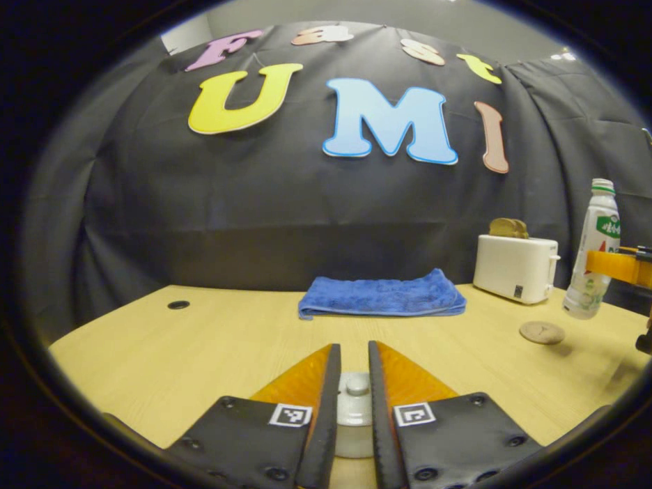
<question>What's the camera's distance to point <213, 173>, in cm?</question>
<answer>50.2 cm</answer>
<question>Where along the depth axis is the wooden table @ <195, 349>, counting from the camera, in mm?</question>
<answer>270 mm</answer>
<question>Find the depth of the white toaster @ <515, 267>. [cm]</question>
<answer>37.9 cm</answer>
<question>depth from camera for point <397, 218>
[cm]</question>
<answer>52.8 cm</answer>
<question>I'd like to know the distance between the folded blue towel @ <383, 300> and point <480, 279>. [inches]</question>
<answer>12.7 in</answer>
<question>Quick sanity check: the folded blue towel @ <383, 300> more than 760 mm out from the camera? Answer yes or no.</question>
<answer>no</answer>
